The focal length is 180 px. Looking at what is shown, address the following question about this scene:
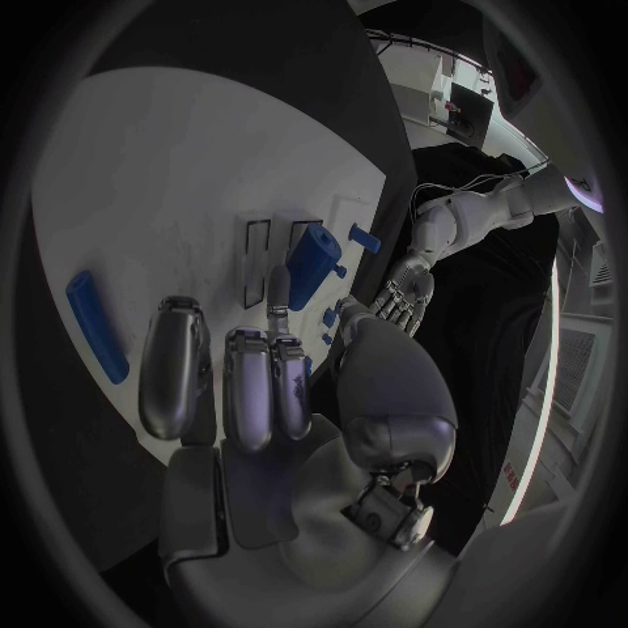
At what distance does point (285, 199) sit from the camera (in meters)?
0.125

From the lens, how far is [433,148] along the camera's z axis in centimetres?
90.5

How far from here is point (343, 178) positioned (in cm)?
17.5

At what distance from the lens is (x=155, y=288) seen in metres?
0.074

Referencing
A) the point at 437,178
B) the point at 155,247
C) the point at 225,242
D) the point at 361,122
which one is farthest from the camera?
the point at 437,178

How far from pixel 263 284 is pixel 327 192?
10.0 cm

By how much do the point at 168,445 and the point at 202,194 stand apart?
16.8 cm

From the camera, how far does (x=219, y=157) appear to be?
0.237 feet

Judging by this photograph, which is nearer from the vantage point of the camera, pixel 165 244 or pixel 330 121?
pixel 165 244

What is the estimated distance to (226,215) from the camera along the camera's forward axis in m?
0.093

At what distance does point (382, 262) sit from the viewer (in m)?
0.556

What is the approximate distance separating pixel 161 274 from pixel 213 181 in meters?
0.049

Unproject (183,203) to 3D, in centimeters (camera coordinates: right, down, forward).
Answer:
(-6.3, -4.4, 6.9)

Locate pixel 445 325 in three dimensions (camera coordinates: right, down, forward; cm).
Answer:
(62.2, 4.2, 66.9)

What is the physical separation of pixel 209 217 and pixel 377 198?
0.963 ft

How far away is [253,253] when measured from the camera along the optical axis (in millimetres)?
118

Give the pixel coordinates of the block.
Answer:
(313, 266)
